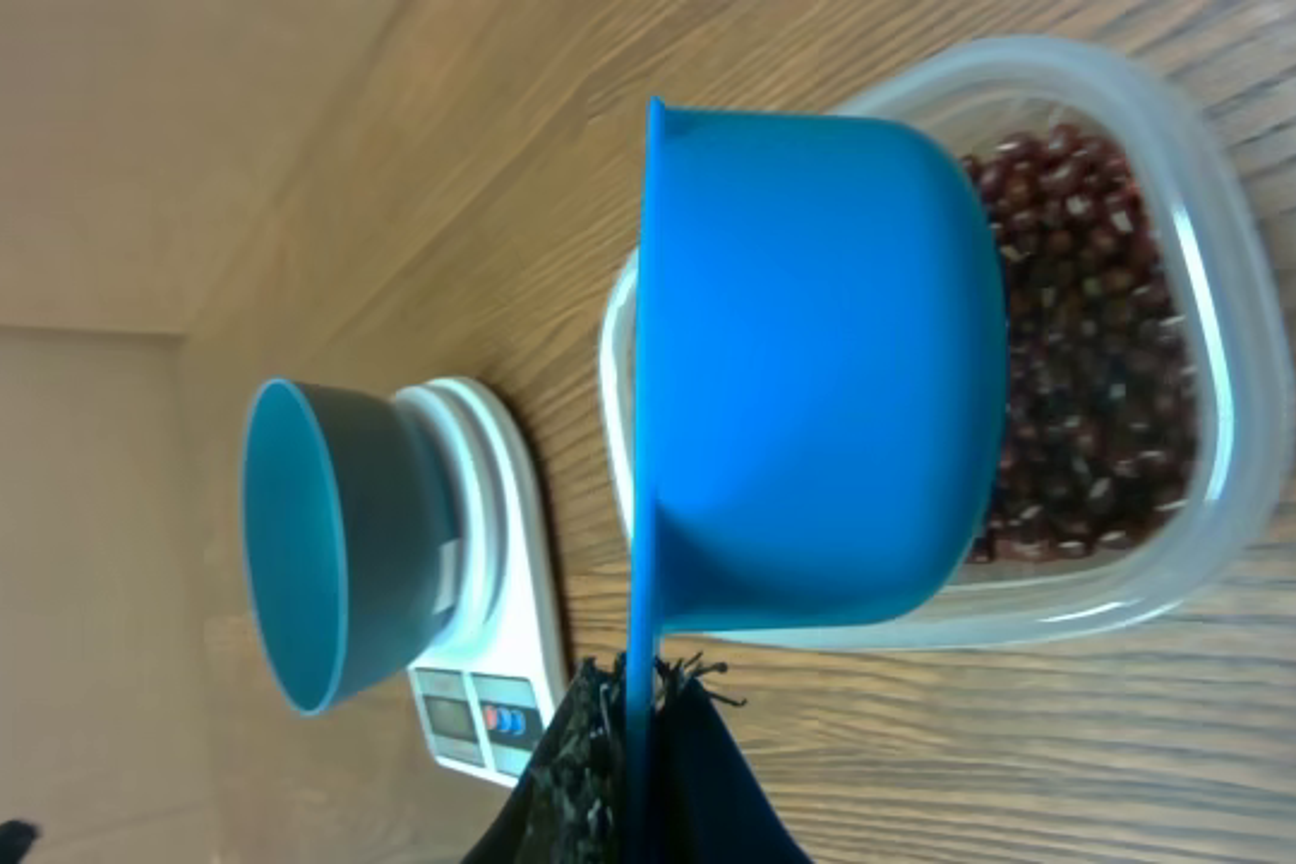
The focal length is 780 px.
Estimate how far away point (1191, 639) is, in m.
0.189
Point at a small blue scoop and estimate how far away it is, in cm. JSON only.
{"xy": [822, 373], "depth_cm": 9.4}
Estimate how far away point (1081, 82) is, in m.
0.137
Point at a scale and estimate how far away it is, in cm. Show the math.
Position in the image: (490, 673)
Edge pixels: (446, 381), (503, 782)
Apparent size = √((503 − 446)² + (782 − 381)²) = 405 px
True size ≈ 21.6 cm
Depth = focal length × true size / apparent size = 780 × 21.6 / 405 = 41.6 cm
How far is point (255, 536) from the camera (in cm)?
45.1
